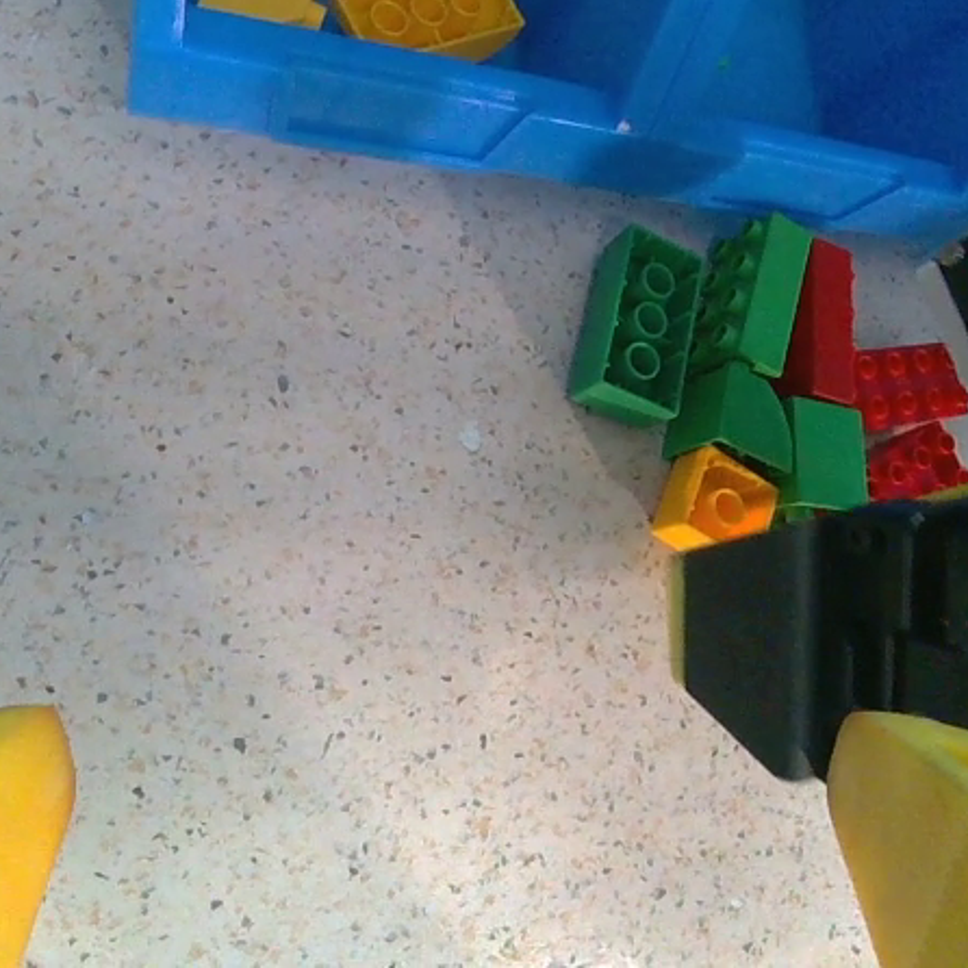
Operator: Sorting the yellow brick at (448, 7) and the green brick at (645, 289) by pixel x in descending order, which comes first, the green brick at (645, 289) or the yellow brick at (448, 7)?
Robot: The green brick
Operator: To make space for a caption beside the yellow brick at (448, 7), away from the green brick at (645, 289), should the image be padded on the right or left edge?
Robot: Left
